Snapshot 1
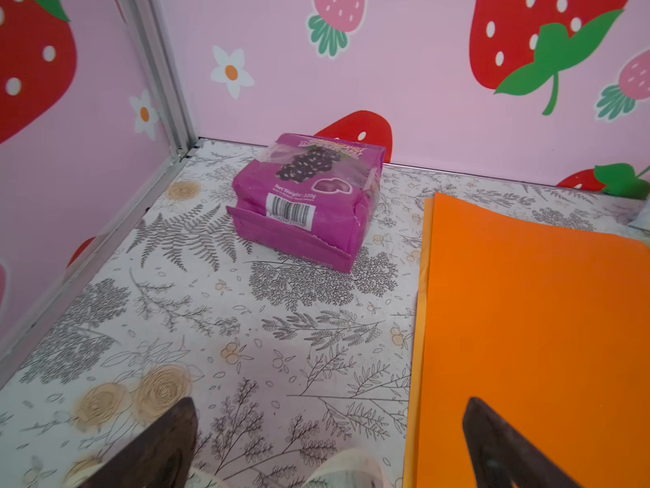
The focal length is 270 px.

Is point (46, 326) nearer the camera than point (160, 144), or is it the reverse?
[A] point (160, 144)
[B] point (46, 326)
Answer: [B] point (46, 326)
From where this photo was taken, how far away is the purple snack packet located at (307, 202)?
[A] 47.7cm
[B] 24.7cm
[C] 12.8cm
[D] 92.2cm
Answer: [B] 24.7cm
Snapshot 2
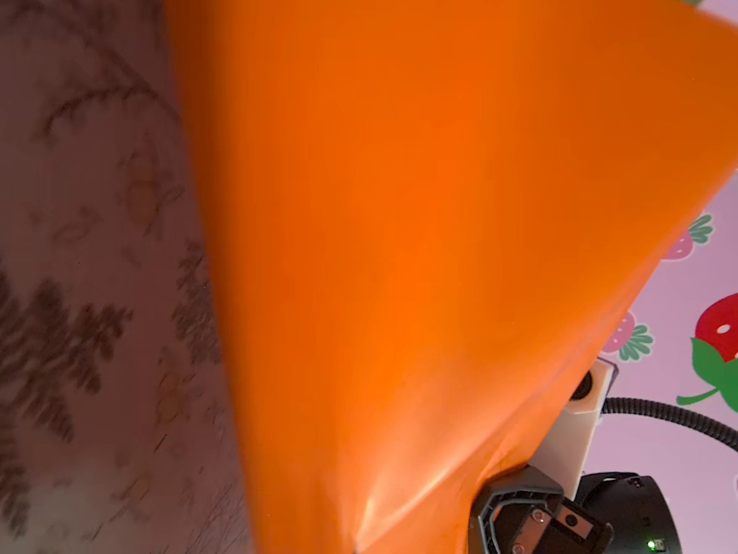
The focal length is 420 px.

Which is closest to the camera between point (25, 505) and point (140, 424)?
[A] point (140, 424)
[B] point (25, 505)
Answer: [B] point (25, 505)
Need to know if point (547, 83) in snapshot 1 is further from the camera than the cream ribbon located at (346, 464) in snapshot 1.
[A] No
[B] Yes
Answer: [B] Yes
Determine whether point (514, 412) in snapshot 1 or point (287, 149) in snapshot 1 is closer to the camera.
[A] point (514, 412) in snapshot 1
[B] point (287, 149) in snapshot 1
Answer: [A] point (514, 412) in snapshot 1
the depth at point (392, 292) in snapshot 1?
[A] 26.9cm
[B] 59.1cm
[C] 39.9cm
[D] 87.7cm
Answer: [A] 26.9cm
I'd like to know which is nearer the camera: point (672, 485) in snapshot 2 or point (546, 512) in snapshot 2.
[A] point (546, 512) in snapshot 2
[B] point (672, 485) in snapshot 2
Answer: [A] point (546, 512) in snapshot 2
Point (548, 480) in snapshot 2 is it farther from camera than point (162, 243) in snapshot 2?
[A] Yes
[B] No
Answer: [A] Yes
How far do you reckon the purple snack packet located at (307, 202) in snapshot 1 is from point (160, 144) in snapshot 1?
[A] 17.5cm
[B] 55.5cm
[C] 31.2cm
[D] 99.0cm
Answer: [C] 31.2cm
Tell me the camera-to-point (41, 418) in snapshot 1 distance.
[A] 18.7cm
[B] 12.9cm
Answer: [A] 18.7cm
